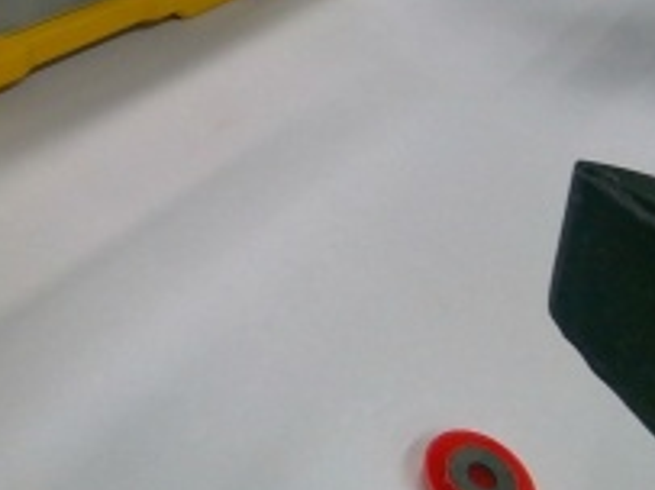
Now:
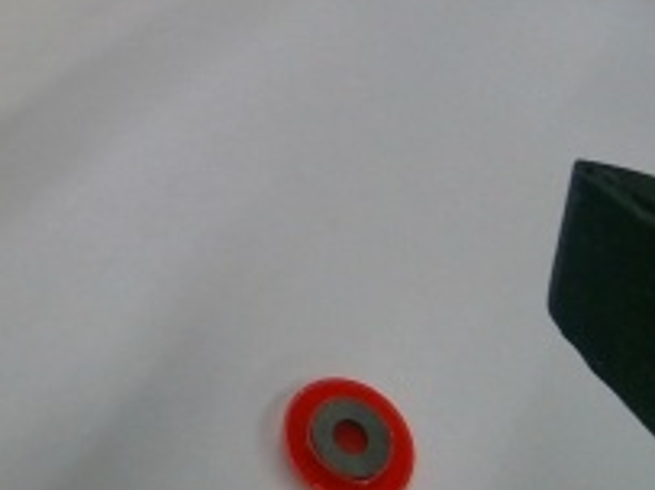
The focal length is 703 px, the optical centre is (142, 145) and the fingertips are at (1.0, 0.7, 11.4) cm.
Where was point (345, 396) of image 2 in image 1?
[473, 444]
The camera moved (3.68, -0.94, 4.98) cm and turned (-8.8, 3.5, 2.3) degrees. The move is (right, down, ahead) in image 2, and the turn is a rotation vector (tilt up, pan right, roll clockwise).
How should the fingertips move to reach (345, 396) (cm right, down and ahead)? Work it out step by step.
In image 1: (473, 444)
Lens distortion: small
Without the rotation = (473, 444) rotated by (8.8, -3.5, -2.3) degrees = (416, 306)
Disparity in y = 306 - 396 = -90 px
Pixels from centre = 306 - 145 = 161 px
Depth = (focal length * move down - pixels from centre * move ahead) / disparity = (703 * (-0.94) - 161 * 4.98) / (-90) = (-660.82 - 801.78) / (-90) = -1462.6 / (-90) = 16.3 cm
Right of the camera = (x - centre x) * depth / focal length = (345 - 142) * 16.3 / 703 = 4.7 cm
Down from the camera = (y - centre y) * depth / focal length = (396 - 145) * 16.3 / 703 = 5.8 cm
From the fingertips = (right, down, depth) - fingertips = (4.7, 5.8, 16.3) - (1.0, 0.7, 11.4) = (3.7, 5.1, 4.9) cm
Between the fingers? no
